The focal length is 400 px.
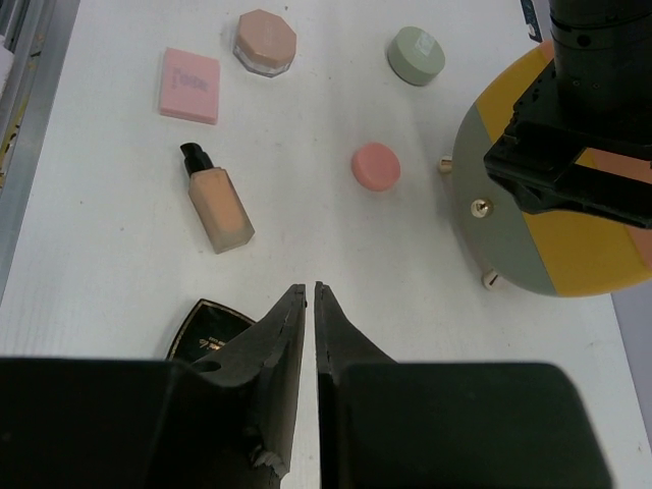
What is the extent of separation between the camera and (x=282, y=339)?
4.19 inches

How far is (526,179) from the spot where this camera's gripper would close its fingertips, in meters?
0.170

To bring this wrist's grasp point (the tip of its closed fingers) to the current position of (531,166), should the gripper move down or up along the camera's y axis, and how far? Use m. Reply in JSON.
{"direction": "up", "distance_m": 0.067}

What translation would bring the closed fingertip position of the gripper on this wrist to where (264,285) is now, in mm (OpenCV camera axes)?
(-50, 16, 216)

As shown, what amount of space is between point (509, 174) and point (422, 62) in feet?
1.071

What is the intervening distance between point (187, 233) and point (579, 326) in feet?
1.626

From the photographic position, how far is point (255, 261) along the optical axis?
36.9cm

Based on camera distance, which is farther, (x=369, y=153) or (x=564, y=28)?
(x=369, y=153)

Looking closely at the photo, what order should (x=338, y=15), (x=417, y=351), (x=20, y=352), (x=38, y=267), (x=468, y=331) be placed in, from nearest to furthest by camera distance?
(x=20, y=352), (x=38, y=267), (x=417, y=351), (x=468, y=331), (x=338, y=15)

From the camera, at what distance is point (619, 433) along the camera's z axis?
30 mm

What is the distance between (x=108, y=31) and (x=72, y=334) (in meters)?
0.290

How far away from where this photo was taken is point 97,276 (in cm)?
31.2

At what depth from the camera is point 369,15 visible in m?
0.546

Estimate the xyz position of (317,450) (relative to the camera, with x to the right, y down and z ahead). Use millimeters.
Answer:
(-8, 171, 338)

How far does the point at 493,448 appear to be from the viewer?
30 millimetres

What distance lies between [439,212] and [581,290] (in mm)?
177

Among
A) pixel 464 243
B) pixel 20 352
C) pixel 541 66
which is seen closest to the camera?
pixel 20 352

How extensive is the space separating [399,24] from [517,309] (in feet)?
1.387

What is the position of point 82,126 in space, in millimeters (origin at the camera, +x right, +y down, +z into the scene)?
(-213, -108, 344)

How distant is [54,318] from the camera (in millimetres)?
292

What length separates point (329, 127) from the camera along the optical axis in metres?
0.455

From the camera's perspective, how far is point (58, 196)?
31.9 cm

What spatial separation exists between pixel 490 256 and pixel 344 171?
0.605ft

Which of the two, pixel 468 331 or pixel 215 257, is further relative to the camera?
pixel 468 331

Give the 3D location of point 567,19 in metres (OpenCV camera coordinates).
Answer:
(0.110, -0.105, 0.180)

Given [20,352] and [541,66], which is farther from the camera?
[541,66]

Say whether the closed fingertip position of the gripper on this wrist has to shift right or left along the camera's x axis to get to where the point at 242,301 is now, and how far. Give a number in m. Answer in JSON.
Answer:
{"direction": "left", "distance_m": 0.067}
